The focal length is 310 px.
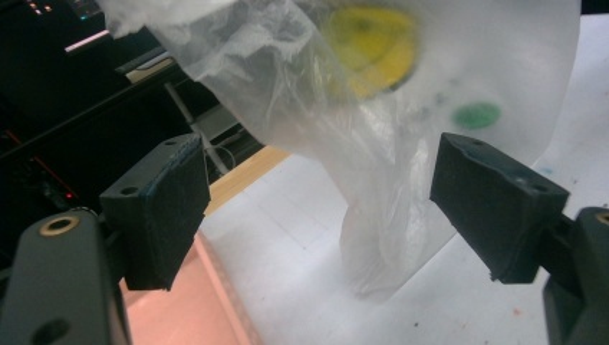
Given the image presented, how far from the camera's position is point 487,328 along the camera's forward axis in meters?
0.198

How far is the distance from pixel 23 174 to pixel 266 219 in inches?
69.22

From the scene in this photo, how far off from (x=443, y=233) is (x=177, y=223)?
0.225 m

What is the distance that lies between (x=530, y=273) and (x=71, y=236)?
0.344 ft

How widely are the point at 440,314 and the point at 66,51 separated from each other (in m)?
1.560

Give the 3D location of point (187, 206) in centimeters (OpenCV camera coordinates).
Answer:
(-3.4, 1.0, 9.2)

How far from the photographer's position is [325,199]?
0.348 m

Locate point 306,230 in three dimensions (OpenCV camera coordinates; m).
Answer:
(0.003, 0.060, 0.320)

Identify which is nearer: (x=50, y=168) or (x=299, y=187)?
(x=299, y=187)

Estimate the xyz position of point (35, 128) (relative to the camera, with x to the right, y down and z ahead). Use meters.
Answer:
(-1.326, -0.216, 1.524)

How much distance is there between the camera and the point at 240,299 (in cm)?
28.3

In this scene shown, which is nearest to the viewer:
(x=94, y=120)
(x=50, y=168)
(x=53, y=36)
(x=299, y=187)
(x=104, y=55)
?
(x=299, y=187)

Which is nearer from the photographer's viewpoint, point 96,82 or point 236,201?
point 236,201

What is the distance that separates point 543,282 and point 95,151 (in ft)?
6.044

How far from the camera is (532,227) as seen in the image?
0.233 ft

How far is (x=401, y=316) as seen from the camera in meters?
0.222

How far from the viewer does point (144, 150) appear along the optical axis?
1613 millimetres

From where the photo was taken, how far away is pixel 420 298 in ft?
0.745

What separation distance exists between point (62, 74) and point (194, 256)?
1559 millimetres

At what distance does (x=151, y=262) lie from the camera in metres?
0.073

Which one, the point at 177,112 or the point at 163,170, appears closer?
the point at 163,170

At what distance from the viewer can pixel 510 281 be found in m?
0.076

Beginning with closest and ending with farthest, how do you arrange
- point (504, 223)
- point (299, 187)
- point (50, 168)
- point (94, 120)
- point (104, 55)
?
point (504, 223) → point (299, 187) → point (94, 120) → point (104, 55) → point (50, 168)
